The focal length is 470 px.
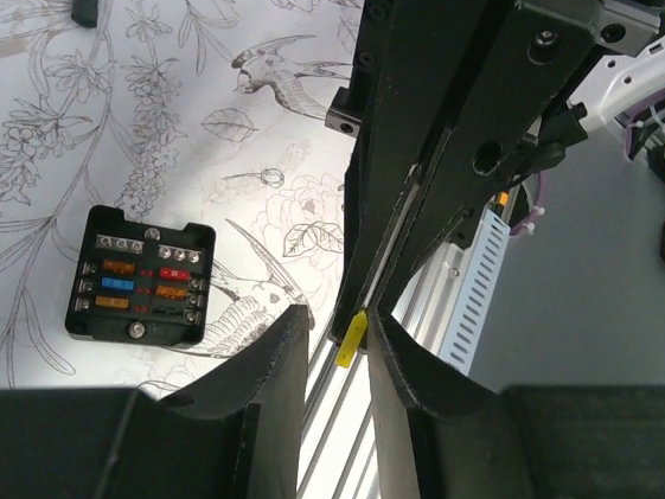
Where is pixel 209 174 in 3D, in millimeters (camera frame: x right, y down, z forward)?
(-103, -63, 393)

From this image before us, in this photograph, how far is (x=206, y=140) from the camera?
0.40m

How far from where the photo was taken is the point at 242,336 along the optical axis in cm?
36.6

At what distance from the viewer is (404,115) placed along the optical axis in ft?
0.45

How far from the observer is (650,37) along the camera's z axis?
0.403ft

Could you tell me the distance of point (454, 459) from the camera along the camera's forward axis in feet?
0.16

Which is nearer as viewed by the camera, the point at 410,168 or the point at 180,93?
the point at 410,168

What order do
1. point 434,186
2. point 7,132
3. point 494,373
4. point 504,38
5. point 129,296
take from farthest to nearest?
point 494,373 > point 7,132 > point 129,296 > point 434,186 > point 504,38

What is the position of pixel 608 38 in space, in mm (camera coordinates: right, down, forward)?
(77, -59, 128)

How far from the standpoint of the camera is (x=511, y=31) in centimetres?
11.5

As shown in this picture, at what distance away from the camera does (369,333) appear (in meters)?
0.14

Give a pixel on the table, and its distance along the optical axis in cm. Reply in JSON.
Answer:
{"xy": [33, 151], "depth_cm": 33.9}

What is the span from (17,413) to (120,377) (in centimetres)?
32.2

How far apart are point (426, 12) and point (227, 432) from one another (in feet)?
0.36

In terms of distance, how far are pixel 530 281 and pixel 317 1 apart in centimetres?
39.2

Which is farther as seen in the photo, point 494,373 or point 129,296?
point 494,373

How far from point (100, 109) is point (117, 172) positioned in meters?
0.05

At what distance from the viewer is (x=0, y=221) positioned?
31.6 centimetres

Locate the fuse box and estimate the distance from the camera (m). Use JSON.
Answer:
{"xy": [140, 279], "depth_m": 0.321}
